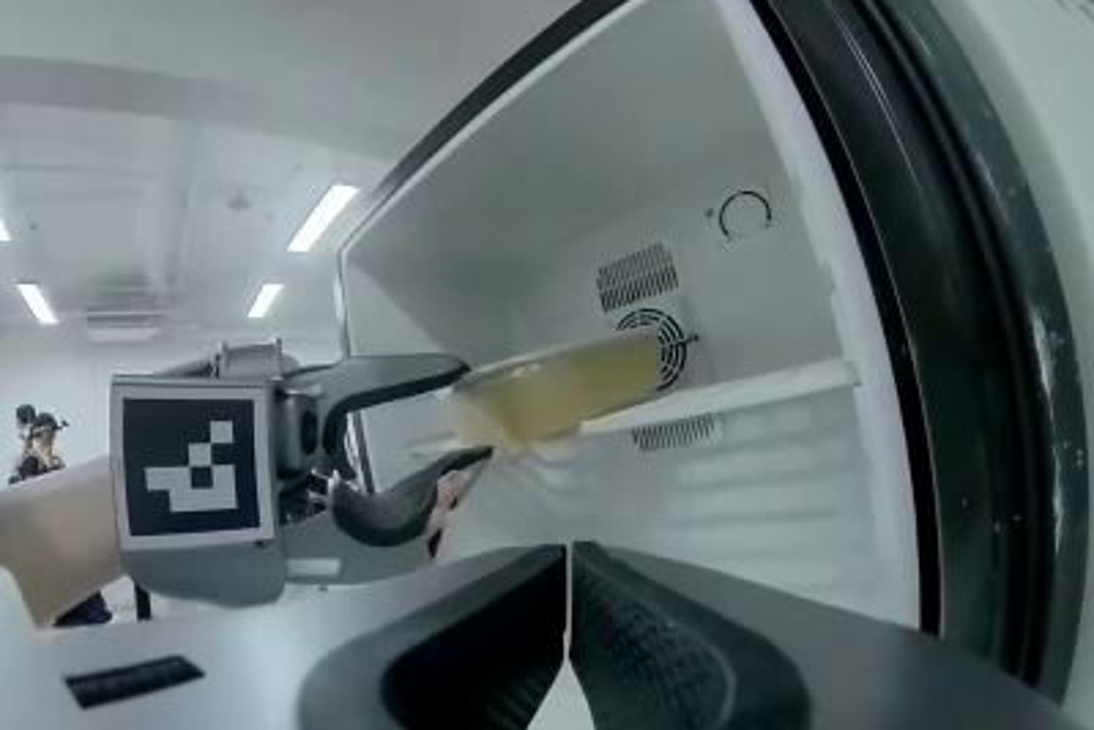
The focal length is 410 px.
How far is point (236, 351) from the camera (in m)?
0.16
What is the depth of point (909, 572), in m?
0.11
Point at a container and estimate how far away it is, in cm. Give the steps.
Position in the image: (564, 384)
Endpoints: (550, 351), (571, 433)
Apparent size = √((571 - 550)² + (433 - 351)²) = 85 px
Physical size ≈ 5.1 cm
Depth = focal length · physical size / apparent size = 410 · 5.1 / 85 = 24.6 cm
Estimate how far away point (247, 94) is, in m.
0.99
